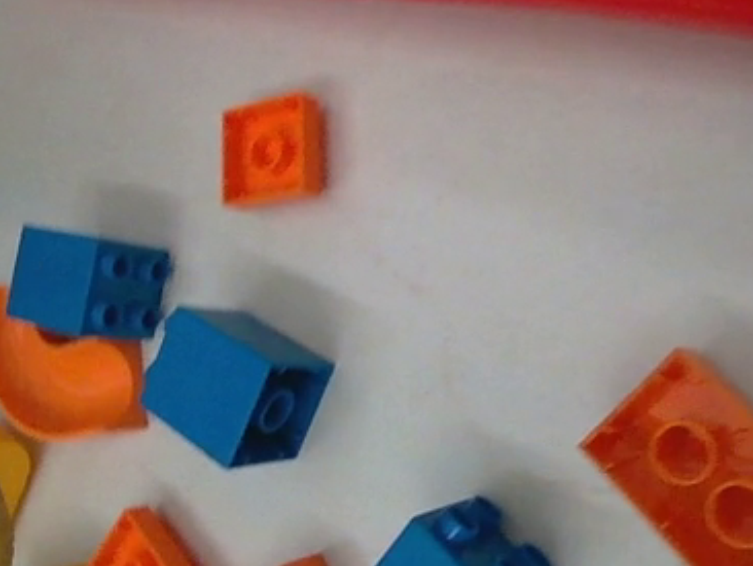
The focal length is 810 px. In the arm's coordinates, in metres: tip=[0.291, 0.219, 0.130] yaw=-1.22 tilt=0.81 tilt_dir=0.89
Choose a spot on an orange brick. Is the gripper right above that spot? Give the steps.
Orange brick: at (708, 486)
Where the gripper would land: (612, 460)
Gap right in the image: about 0.019 m
Gap up in the image: about -0.005 m
Image right, in the arm's axes = (cos(yaw), sin(yaw)) = (cos(-1.22), sin(-1.22)) = (0.344, -0.939)
Image up, in the arm's axes = (-sin(yaw), cos(yaw)) = (0.939, 0.344)
Move = gap right * image right + gap up * image up = 0.019 * (0.344, -0.939) + (-0.005) * (0.939, 0.344) = (0.002, -0.020) m
Target = tip + move = (0.291, 0.219) + (0.002, -0.020) = (0.293, 0.199) m
Distance to move = sqrt(0.002^2 + (-0.020)^2) = 0.02010 m
Lined up (within 0.02 m)? 0.02010 >= 0.02, so no
